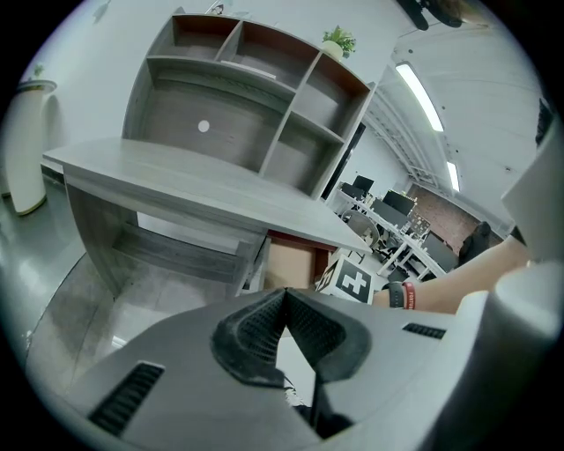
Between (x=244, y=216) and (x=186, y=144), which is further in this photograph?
(x=186, y=144)

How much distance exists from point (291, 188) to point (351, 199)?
9.204 ft

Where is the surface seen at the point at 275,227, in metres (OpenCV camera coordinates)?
(-0.010, 0.006, 0.217)

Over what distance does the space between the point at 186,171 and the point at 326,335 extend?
13.83 inches

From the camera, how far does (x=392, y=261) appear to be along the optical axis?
66.03 inches

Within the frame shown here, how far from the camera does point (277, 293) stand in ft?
0.320

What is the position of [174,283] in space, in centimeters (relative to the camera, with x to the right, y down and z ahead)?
(-57.5, 32.0, 57.2)

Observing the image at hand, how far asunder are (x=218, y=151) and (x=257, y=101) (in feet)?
0.831

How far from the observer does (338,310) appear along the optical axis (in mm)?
67

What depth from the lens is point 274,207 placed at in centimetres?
27.8

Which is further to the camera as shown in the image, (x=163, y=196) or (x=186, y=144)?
(x=186, y=144)

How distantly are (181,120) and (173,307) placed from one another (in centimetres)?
85.8

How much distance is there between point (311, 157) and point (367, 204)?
249.1cm

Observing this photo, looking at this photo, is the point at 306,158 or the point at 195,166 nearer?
the point at 195,166

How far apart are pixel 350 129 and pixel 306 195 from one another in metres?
0.338

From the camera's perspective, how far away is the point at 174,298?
521mm

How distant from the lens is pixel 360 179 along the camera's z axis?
2790mm

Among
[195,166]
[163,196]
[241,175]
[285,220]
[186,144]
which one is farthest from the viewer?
[186,144]

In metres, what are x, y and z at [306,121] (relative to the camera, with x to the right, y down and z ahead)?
(0.089, -0.371, 0.404)

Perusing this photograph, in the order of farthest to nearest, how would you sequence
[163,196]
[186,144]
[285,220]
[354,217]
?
[354,217]
[186,144]
[285,220]
[163,196]

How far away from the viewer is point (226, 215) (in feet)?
0.617

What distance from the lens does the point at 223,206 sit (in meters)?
0.192

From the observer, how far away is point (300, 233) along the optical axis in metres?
0.233
